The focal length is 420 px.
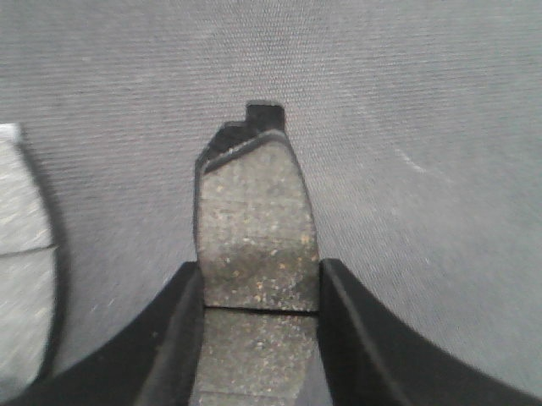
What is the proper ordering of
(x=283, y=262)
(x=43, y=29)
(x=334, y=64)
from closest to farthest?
(x=283, y=262), (x=43, y=29), (x=334, y=64)

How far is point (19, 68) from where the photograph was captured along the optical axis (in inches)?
7.61

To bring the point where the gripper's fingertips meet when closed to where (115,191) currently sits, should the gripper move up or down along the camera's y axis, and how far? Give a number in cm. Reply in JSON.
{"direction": "up", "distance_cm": 2.7}

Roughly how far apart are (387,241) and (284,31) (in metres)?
0.123

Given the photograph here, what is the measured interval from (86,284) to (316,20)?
0.174 meters

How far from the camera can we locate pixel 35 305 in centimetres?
17.7

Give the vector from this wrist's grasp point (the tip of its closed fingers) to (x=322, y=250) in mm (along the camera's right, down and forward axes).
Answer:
(32, 4, 96)

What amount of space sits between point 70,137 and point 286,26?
0.121 m

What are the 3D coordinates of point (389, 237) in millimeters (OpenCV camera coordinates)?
(69, 28, 223)

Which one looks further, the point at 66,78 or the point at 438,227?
the point at 438,227

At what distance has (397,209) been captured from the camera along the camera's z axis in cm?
22.5

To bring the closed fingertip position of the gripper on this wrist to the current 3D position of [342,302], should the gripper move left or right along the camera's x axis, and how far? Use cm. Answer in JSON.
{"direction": "right", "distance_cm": 1.8}

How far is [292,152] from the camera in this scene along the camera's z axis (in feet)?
0.388

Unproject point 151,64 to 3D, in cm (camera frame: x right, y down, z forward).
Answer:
(-5.3, -5.9, 20.5)

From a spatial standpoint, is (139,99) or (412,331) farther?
(139,99)

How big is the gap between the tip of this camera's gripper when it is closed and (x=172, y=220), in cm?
9.3

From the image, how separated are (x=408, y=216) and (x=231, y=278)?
5.62 inches

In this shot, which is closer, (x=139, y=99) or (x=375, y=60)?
(x=139, y=99)

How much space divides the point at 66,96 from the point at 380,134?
6.22 inches

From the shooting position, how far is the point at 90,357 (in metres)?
0.072

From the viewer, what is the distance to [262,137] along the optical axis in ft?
0.378

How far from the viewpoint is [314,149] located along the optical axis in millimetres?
218

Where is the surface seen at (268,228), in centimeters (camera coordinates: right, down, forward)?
(0.2, 1.2, 11.3)

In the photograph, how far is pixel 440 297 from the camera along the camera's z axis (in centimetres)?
22.7

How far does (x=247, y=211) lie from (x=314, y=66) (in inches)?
5.18

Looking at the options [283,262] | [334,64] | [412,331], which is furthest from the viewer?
[334,64]

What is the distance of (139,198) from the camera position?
20.0 cm
